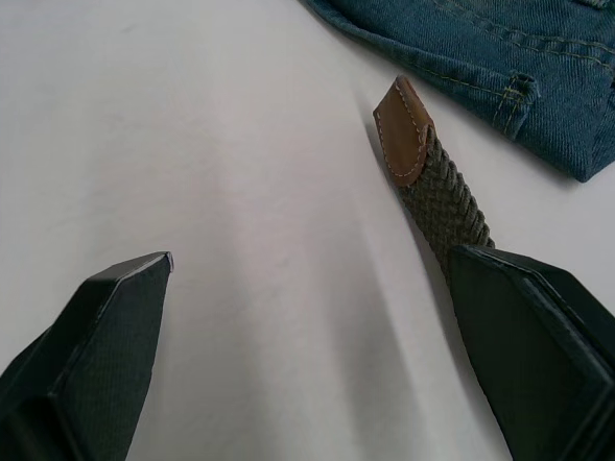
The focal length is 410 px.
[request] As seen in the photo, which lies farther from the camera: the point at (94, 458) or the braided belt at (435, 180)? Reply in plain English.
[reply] Depth comparison of the point at (94, 458) and the braided belt at (435, 180): the farther is the braided belt at (435, 180).
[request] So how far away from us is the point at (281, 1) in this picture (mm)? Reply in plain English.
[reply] Judging by eye, the point at (281, 1) is 198 millimetres from the camera.
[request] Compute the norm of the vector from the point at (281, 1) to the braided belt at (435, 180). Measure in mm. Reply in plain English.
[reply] The real-world distance between the point at (281, 1) and the braided belt at (435, 180) is approximately 135 millimetres.
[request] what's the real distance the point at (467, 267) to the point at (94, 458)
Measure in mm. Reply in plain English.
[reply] The distance from the point at (467, 267) to the point at (94, 458) is 79 millimetres.
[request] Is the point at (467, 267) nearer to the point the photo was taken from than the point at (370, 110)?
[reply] Yes.
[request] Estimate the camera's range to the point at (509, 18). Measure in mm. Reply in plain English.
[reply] From the viewpoint of this photo, the point at (509, 18) is 174 millimetres away.
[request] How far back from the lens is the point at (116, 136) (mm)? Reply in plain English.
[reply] The point at (116, 136) appears at a camera distance of 146 millimetres.
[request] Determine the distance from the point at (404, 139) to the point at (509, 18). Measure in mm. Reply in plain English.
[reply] Between the point at (404, 139) and the point at (509, 18), the distance is 94 millimetres.
